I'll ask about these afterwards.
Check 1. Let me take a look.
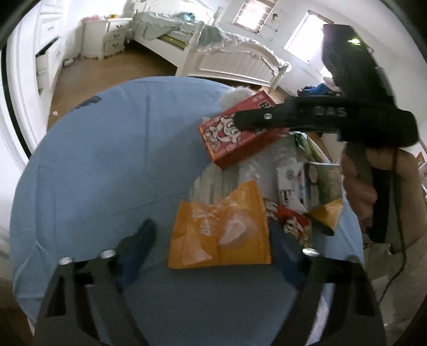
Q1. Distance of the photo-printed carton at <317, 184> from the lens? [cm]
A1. 14.1

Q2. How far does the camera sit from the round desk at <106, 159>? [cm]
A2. 13.2

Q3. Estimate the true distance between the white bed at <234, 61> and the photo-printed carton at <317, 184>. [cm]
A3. 182.4

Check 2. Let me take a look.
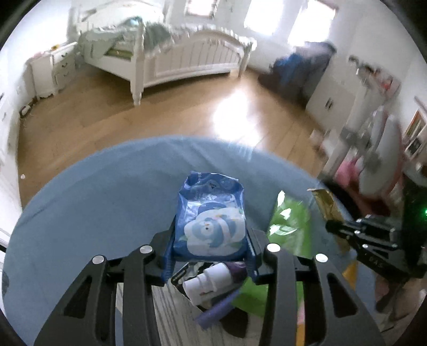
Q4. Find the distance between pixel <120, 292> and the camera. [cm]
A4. 9.8

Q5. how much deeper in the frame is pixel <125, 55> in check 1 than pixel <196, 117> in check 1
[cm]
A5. 137.9

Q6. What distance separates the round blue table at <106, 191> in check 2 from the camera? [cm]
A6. 14.2

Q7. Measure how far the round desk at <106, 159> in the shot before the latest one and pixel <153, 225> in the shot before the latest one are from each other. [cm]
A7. 7.9

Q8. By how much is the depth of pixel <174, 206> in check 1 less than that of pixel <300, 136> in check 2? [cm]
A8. 137.1

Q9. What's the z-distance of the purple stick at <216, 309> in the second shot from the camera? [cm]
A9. 9.9

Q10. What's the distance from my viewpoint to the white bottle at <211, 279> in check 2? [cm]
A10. 11.6

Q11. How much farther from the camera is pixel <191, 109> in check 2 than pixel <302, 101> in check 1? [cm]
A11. 121.4

